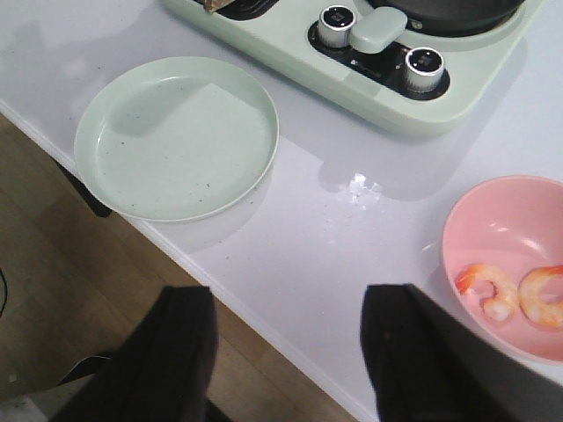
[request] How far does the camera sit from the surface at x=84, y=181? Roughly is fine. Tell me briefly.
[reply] The surface at x=84, y=181 lies at roughly 38 cm from the camera.
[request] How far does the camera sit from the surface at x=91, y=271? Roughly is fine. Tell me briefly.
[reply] The surface at x=91, y=271 lies at roughly 120 cm from the camera.
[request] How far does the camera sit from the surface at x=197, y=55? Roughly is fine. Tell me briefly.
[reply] The surface at x=197, y=55 lies at roughly 47 cm from the camera.
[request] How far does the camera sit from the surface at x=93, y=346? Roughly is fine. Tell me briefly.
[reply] The surface at x=93, y=346 lies at roughly 110 cm from the camera.
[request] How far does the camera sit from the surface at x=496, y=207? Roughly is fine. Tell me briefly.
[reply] The surface at x=496, y=207 lies at roughly 34 cm from the camera.
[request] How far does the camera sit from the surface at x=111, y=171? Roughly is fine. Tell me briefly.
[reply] The surface at x=111, y=171 lies at roughly 40 cm from the camera.
